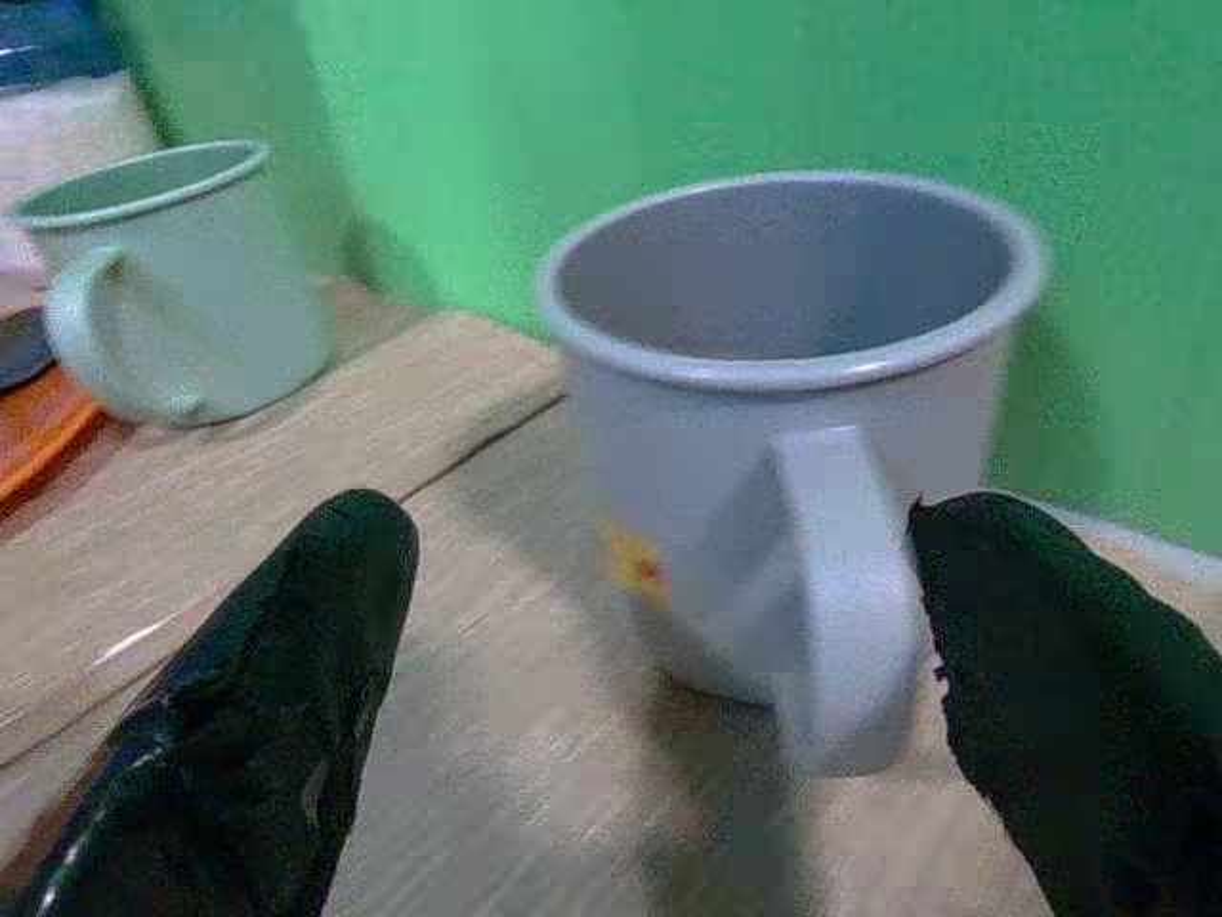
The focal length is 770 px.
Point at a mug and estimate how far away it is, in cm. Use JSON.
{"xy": [188, 316], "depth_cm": 27.0}
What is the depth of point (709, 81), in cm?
20.5
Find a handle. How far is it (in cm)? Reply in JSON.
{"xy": [79, 304], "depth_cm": 24.1}
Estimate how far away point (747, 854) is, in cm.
15.5
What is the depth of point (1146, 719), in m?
0.06
